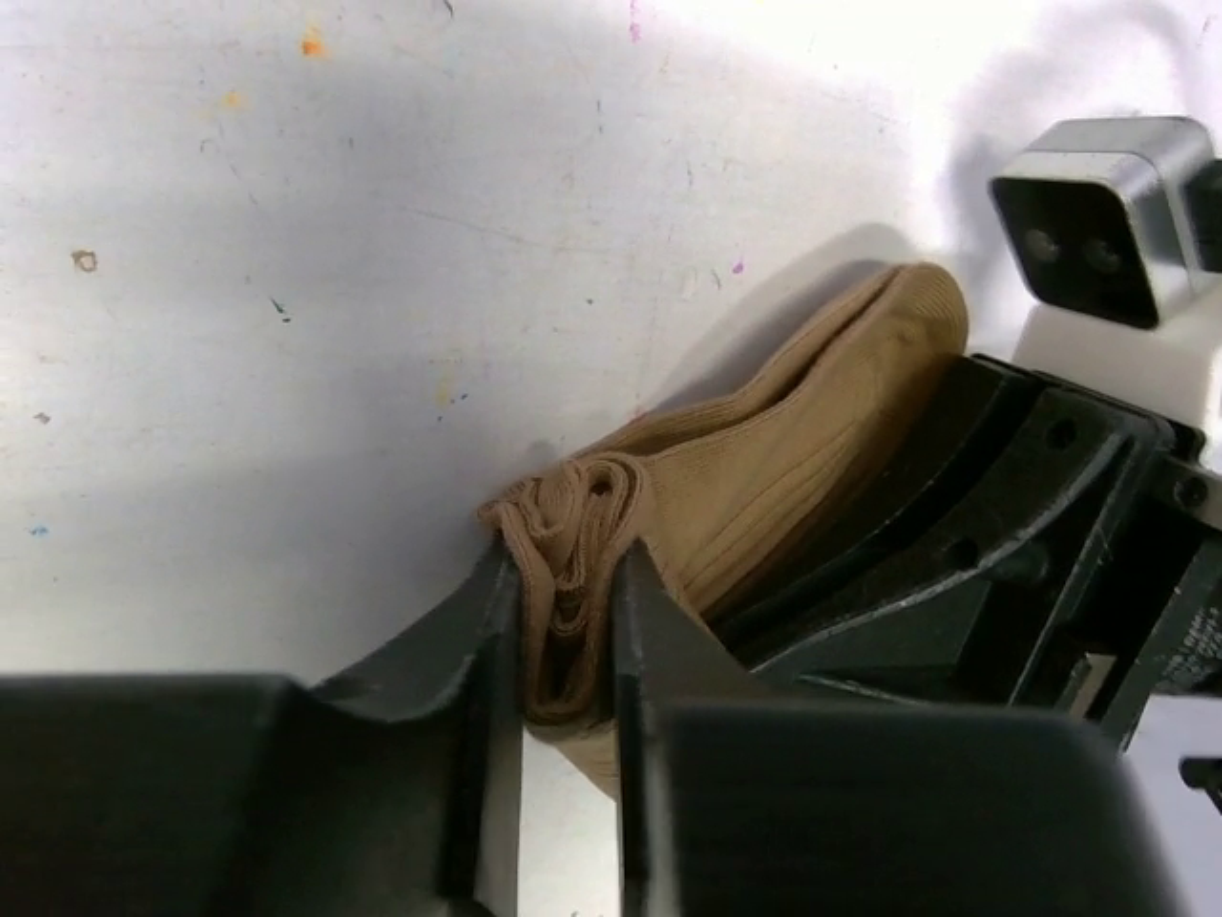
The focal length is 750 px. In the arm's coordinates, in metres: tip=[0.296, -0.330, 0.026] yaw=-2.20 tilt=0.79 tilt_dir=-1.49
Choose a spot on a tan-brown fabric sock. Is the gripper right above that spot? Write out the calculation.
Tan-brown fabric sock: pixel (732, 476)
Going straight down, the gripper lands at: (578, 552)
Offset right in the picture ≈ 0.048 m
Offset up in the picture ≈ 0.003 m
Picture right, in the arm's axes = (cos(yaw), sin(yaw)) = (cos(-2.20), sin(-2.20)) = (-0.589, -0.808)
Picture up, in the arm's axes = (-sin(yaw), cos(yaw)) = (0.808, -0.589)
Move = offset right × picture right + offset up × picture up = 0.048 × (-0.589, -0.808) + 0.003 × (0.808, -0.589) = (-0.026, -0.041) m
New position = tip + move = (0.296, -0.330) + (-0.026, -0.041) = (0.270, -0.371) m
Distance to move = √((-0.026)² + (-0.041)²) = 0.049 m
Lined up (within 0.02 m)? 0.049 ≥ 0.02, so no
